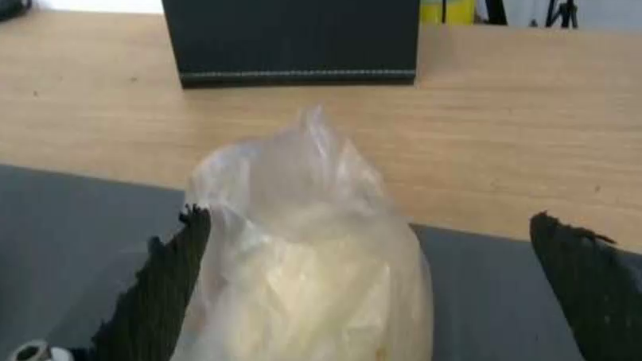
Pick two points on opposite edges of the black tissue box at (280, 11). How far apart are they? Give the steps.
Actual size ≈ 19.8 cm
Edge pixels: (165, 11), (418, 11)
Size in the image = 418 - 165 = 253 px
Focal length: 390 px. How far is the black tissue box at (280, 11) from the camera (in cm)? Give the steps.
Depth = focal length × actual size / size in the image = 390 × 19.8 / 253 = 30.5 cm
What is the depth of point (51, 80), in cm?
37.1
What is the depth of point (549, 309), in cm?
18.4
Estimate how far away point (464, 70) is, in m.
0.337
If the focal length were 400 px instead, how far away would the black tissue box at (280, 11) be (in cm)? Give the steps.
Depth = focal length × actual size / size in the image = 400 × 19.8 / 253 = 31.3 cm
